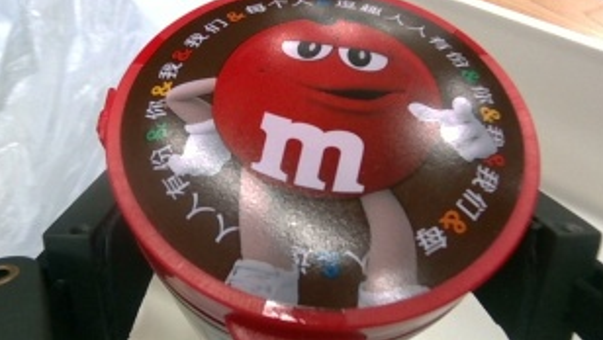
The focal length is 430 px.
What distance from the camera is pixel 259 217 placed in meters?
0.063

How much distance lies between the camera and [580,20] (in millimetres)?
306

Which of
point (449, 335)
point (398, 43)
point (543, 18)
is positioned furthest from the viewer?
point (543, 18)

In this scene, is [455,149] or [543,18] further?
[543,18]

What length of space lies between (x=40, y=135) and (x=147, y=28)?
15.1 centimetres

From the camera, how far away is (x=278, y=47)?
8.0 centimetres

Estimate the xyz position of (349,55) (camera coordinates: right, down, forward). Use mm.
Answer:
(9, -21, 80)

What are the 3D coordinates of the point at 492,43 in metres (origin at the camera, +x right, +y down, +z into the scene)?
(0.082, -0.055, 0.188)

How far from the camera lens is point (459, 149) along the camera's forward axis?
7.2cm

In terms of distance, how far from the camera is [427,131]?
7.3 centimetres

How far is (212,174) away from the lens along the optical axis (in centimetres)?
6.6

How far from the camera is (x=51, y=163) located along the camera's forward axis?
0.202 meters

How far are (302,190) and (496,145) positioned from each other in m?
0.034

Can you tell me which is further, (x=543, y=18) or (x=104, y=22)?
(x=543, y=18)

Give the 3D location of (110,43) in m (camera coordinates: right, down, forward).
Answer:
(-0.099, -0.066, 0.215)

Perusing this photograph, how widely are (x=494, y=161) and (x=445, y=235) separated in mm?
17

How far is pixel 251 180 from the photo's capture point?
6.6cm

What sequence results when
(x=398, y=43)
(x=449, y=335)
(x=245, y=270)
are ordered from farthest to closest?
1. (x=449, y=335)
2. (x=398, y=43)
3. (x=245, y=270)

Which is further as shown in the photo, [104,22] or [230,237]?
[104,22]

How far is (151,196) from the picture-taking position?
0.063m

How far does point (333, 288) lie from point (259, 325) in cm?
1.1
